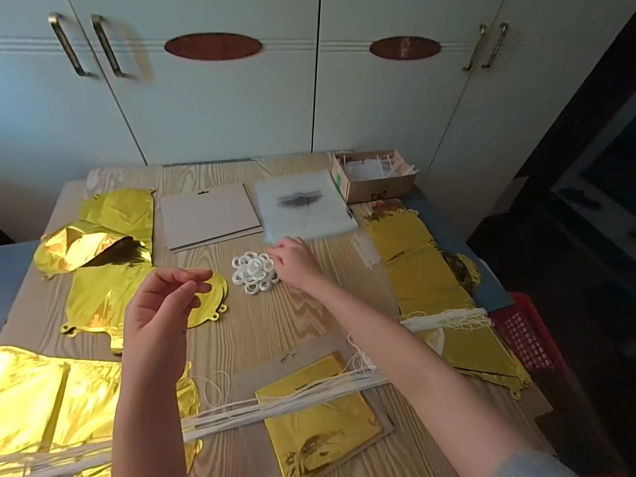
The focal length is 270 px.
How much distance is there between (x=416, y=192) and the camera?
30.44 inches

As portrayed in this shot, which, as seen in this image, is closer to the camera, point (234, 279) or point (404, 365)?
point (404, 365)

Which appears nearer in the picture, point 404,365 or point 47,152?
point 404,365

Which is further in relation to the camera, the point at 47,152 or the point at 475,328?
the point at 47,152

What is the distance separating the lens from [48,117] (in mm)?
817

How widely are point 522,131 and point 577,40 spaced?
218mm

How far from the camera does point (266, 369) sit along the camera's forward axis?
1.397ft

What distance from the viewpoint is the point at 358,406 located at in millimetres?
395

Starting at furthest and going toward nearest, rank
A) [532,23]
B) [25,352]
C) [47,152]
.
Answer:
[47,152] > [532,23] > [25,352]

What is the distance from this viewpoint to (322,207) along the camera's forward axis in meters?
0.674

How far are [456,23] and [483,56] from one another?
164mm

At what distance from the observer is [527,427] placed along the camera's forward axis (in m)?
0.403

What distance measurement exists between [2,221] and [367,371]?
113.5cm

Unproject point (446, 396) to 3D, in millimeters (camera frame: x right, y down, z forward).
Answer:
(143, 177, 305)

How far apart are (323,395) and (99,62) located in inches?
29.96

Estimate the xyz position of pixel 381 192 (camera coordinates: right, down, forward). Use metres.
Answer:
(0.165, -0.120, 0.705)

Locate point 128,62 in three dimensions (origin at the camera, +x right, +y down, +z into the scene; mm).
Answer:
(-396, -368, 571)

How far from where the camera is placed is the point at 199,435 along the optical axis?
1.198 feet

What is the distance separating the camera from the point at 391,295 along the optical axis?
20.73 inches

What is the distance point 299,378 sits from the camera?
1.372ft

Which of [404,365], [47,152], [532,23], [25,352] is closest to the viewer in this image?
[404,365]

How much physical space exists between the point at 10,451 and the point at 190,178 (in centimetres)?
57.6

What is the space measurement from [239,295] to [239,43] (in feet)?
1.811
